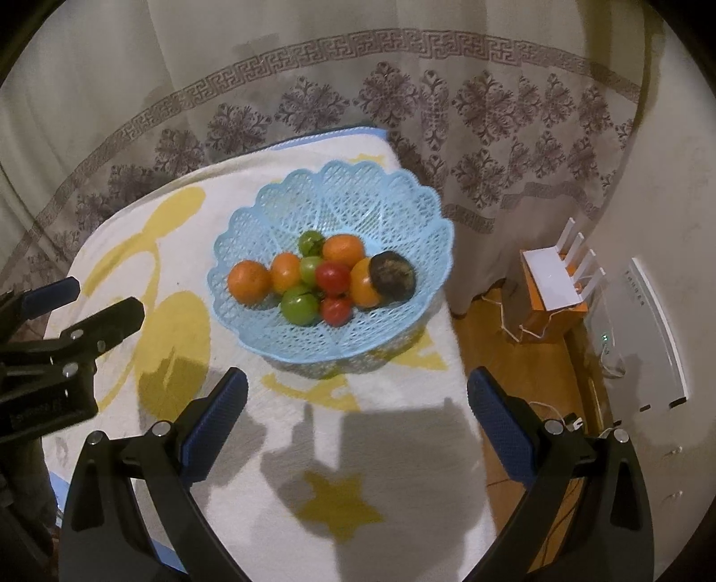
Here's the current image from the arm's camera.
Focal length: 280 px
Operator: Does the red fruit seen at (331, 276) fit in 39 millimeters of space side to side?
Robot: Yes.
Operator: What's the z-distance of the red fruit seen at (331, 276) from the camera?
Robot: The depth is 212 millimeters.
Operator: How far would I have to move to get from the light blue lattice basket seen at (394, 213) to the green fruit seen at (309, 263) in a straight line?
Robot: Close to 103 millimeters.
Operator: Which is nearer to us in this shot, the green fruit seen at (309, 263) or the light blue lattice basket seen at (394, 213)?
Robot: The green fruit is closer.
